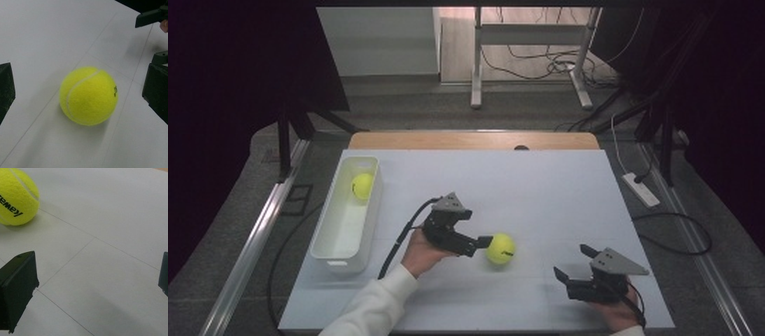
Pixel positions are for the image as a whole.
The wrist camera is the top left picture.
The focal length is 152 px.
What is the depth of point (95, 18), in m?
0.338
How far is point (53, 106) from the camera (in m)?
0.192
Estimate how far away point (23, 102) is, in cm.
18.4
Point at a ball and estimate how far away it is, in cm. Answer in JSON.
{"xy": [89, 95], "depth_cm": 14.4}
